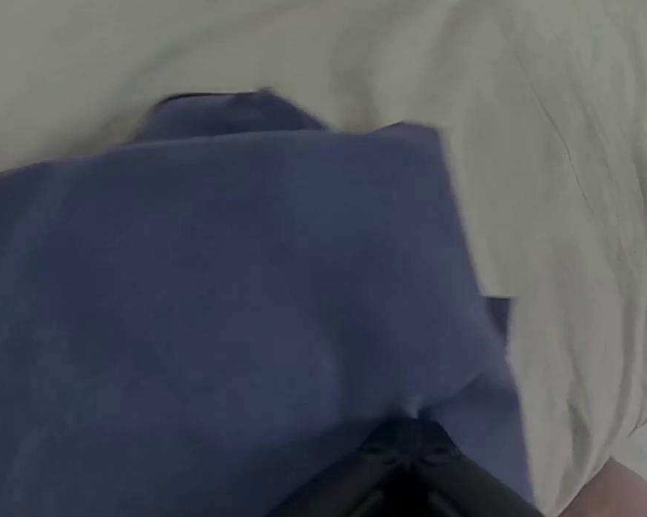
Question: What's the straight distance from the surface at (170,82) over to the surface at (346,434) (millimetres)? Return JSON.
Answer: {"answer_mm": 133}

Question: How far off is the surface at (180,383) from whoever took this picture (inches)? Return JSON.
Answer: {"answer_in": 4.0}

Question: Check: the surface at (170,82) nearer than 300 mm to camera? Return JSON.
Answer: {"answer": true}

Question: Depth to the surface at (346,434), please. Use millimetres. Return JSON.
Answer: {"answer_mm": 103}

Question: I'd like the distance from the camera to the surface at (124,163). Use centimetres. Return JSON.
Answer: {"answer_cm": 11.1}

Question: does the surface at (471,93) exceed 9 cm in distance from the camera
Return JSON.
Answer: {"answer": true}

